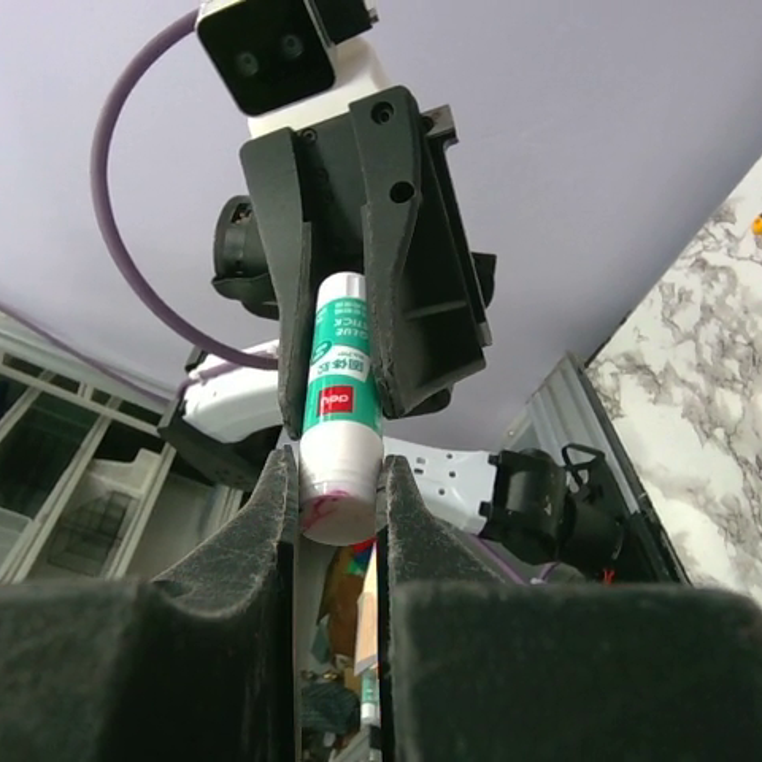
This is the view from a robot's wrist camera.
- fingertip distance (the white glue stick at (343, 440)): 1.5cm.
